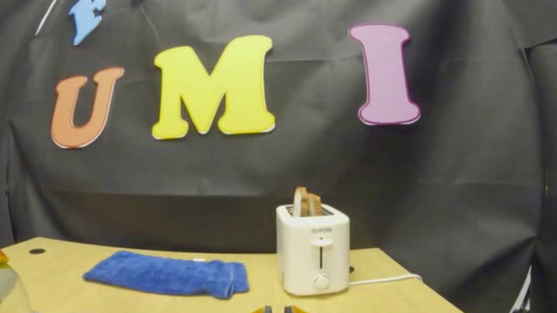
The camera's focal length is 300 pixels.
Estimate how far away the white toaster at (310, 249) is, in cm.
54.2
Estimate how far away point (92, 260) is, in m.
0.716
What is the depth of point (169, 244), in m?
0.854
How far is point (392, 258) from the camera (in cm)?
75.0
